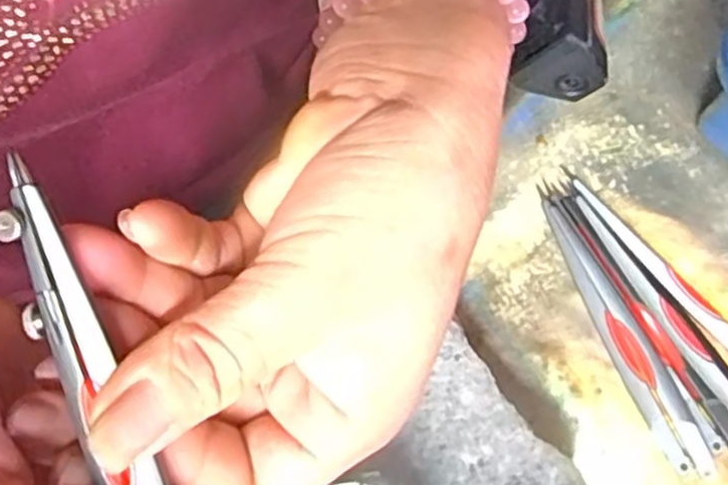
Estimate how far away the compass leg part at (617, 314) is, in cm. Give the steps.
Edge pixels: (542, 191), (685, 473)
Real span ≈ 11.4 cm
Span in pixels = √((685 − 542)² + (473 − 191)²) = 316 px
Focal length ≈ 720 px
Depth = focal length × real span ÷ span in pixels = 720 × 11.4 ÷ 316 = 26.0 cm
